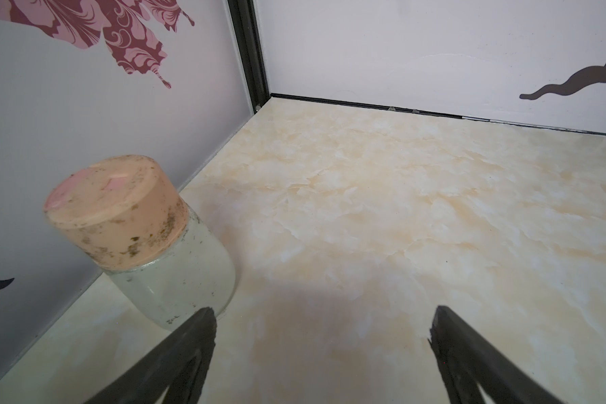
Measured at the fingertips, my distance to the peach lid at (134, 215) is 9.9 cm.
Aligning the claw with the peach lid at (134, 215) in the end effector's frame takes 9.0 cm to the left and 2.9 cm up.
